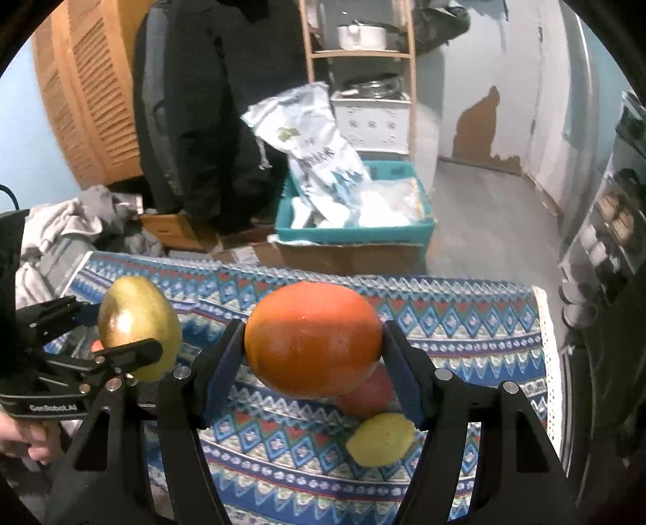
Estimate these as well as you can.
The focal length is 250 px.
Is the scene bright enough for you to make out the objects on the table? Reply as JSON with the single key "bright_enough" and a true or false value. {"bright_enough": true}
Which one's further back, point (374,201) or the smooth orange at (313,339)? Reply in plain English. Probably point (374,201).
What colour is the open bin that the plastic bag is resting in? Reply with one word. Teal
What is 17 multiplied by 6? 17 multiplied by 6 is 102.
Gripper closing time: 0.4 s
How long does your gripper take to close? My gripper takes 0.4 s to close.
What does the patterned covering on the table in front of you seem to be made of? It seems to be made of woven fabric.
At what distance from the camera does point (394,118) appear? In inches, please. Roughly is fine. Reply in plain English. 23 inches or so.
